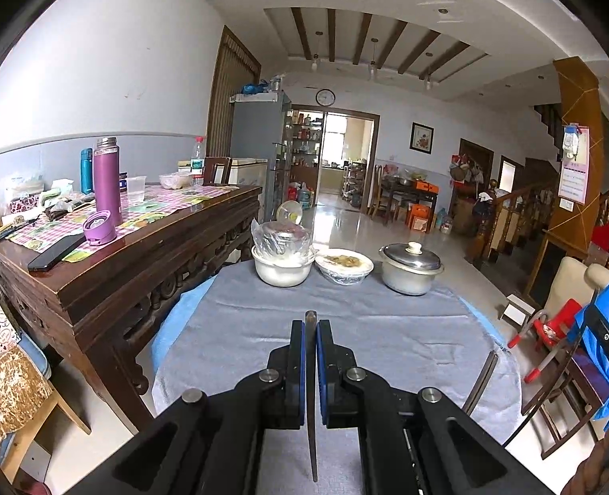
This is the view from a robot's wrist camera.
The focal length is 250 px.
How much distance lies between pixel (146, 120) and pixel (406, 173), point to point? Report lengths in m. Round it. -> 4.43 m
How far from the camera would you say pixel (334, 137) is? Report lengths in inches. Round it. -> 181 in
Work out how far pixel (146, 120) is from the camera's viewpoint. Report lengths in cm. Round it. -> 134 cm
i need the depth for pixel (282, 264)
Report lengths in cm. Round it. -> 62 cm
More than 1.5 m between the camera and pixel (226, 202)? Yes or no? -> No
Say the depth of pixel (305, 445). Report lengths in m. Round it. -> 0.26 m
